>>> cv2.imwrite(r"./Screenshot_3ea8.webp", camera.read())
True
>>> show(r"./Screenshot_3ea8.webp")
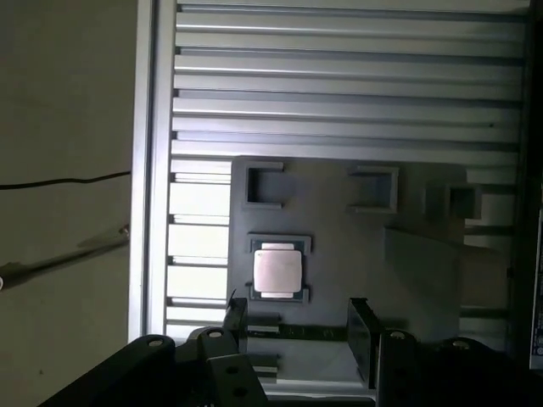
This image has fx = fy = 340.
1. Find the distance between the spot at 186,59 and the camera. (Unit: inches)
12.3
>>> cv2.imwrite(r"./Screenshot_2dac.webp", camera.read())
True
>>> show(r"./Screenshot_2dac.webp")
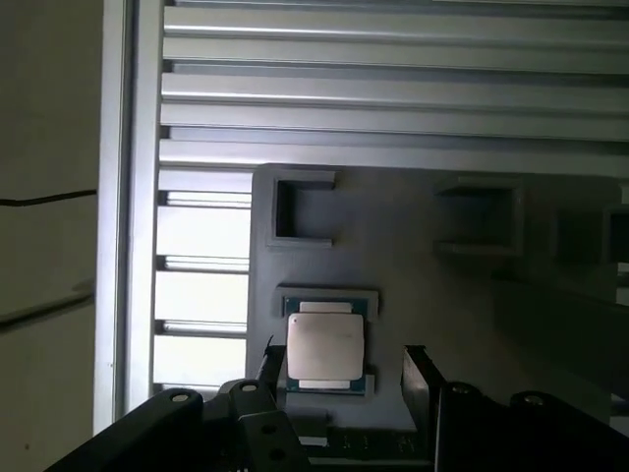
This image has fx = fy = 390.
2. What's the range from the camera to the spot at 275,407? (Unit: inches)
4.0
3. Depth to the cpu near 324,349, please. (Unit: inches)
8.4
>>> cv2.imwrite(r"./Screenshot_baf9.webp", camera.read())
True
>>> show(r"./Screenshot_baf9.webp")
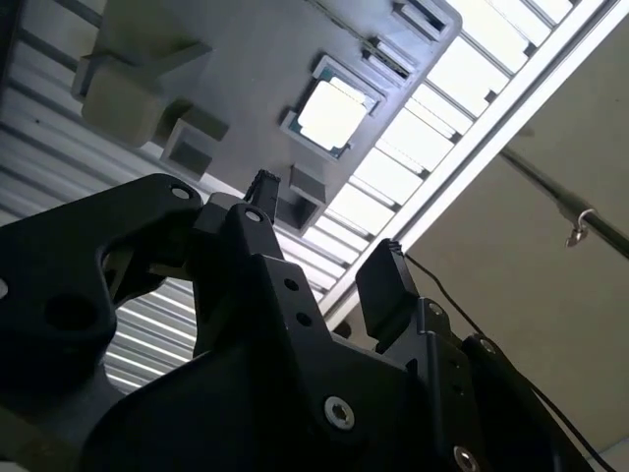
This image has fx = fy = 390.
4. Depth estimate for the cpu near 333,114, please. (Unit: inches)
11.5
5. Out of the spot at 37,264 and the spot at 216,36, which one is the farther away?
spot at 216,36
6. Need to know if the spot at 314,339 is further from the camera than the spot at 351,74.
No
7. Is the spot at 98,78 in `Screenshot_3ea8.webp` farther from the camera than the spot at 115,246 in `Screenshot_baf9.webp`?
Yes
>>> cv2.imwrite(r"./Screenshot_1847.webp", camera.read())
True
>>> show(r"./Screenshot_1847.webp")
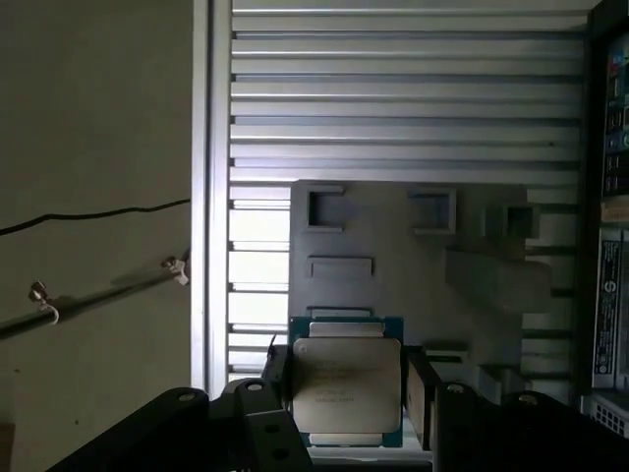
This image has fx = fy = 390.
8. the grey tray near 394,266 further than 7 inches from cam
Yes
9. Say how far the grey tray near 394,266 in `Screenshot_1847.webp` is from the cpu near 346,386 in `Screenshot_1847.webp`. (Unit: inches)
8.5
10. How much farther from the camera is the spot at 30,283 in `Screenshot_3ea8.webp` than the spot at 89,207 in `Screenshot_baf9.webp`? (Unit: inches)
41.9
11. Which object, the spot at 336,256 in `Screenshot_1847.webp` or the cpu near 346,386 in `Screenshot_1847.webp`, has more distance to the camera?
spot at 336,256 in `Screenshot_1847.webp`
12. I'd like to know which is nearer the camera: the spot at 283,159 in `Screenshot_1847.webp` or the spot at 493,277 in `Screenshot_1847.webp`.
spot at 493,277 in `Screenshot_1847.webp`
